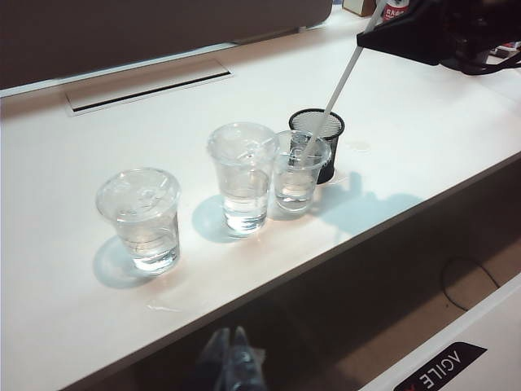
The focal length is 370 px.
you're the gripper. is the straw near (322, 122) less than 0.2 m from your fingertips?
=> No
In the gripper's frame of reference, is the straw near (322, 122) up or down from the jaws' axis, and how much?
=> Down 0.075 m
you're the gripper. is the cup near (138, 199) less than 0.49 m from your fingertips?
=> Yes
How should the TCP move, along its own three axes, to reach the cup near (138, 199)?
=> Left 0.147 m, down 0.138 m, forward 0.318 m
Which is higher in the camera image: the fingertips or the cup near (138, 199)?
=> The cup near (138, 199)
